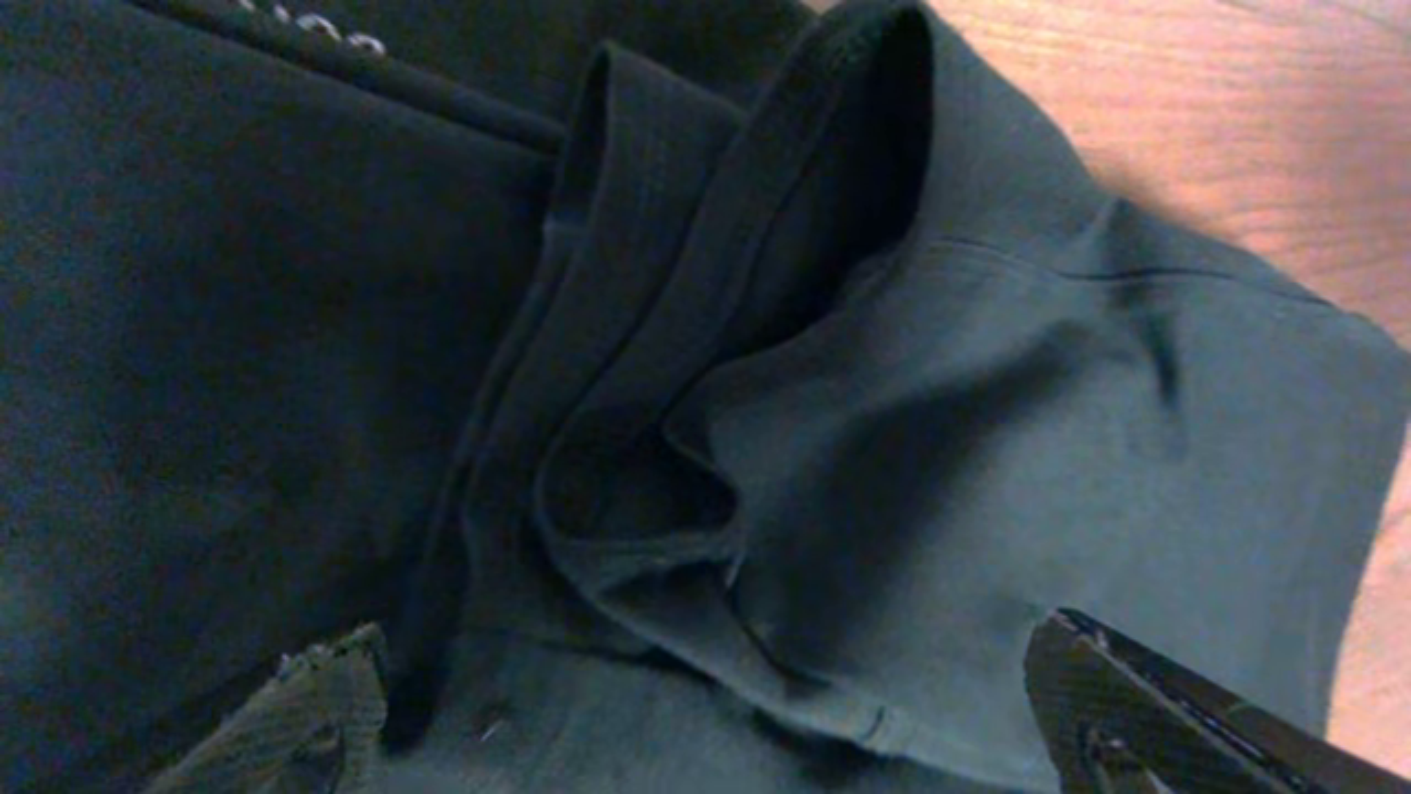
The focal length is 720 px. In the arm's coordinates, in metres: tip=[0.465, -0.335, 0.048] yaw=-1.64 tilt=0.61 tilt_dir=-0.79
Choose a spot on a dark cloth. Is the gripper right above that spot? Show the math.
Dark cloth: pixel (653, 351)
Going straight down, the gripper lands at: (599, 566)
Gap right in the picture ≈ 0.004 m
Gap up in the picture ≈ 0.041 m
Picture right, in the arm's axes = (cos(yaw), sin(yaw)) = (cos(-1.64), sin(-1.64)) = (-0.069, -0.998)
Picture up, in the arm's axes = (-sin(yaw), cos(yaw)) = (0.998, -0.069)
Move = gap right × picture right + gap up × picture up = 0.004 × (-0.069, -0.998) + 0.041 × (0.998, -0.069) = (0.041, -0.007) m
Goal = tip + move = (0.465, -0.335) + (0.041, -0.007) = (0.506, -0.342) m
Length of the move = √(0.041² + (-0.007)²) = 0.042 m
Lined up (within 0.02 m)? 0.042 ≥ 0.02, so no
